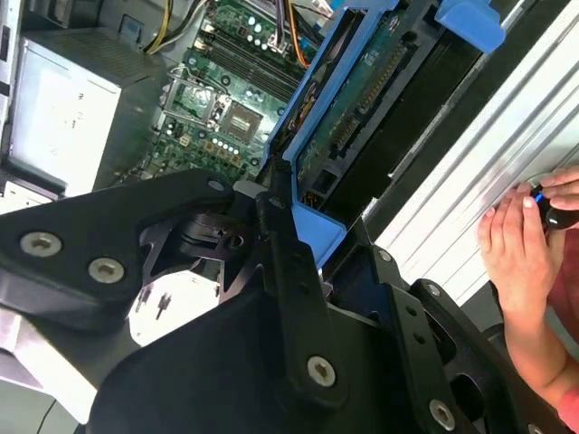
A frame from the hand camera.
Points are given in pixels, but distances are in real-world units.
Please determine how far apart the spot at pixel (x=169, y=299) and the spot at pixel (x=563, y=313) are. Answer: 78.7 cm
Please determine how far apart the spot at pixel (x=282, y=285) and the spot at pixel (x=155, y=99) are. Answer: 38.3 cm
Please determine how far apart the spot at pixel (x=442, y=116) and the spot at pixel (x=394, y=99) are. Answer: 19.4 cm
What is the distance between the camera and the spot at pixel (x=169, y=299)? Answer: 61.5 cm
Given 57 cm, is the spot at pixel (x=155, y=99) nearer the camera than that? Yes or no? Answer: yes
